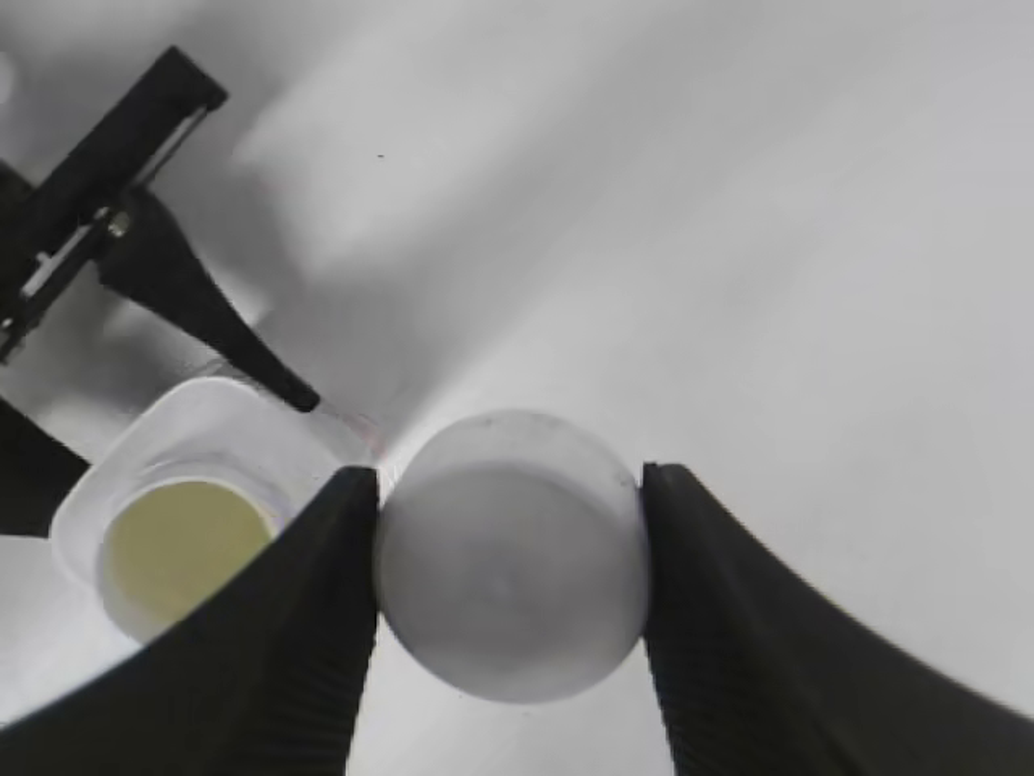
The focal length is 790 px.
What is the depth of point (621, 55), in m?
0.264
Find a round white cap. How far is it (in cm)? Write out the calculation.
Pixel: (512, 555)
Opposite edges: (512, 411), (512, 702)
Size in the image = 702 - 411 = 291 px
Physical size ≈ 4.1 cm
Depth = focal length × physical size / size in the image = 790 × 4.1 / 291 = 11.1 cm
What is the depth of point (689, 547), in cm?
9.3
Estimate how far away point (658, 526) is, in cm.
10.5
